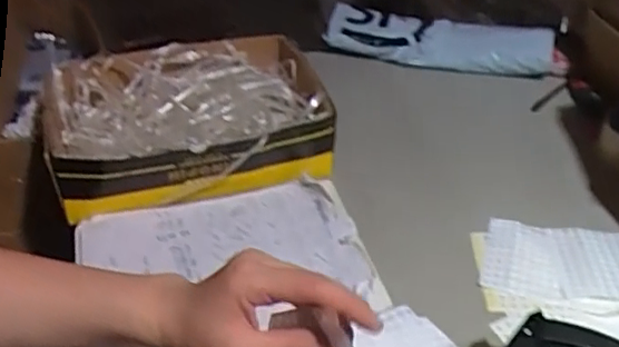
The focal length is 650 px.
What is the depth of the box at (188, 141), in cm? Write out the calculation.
Edges: (43, 155), (332, 102)
True size ≈ 40.4 cm
Apparent size = √((332 - 43)² + (155 - 102)²) = 294 px
Distance from the camera = focal length × true size / apparent size = 650 × 40.4 / 294 = 89.3 cm
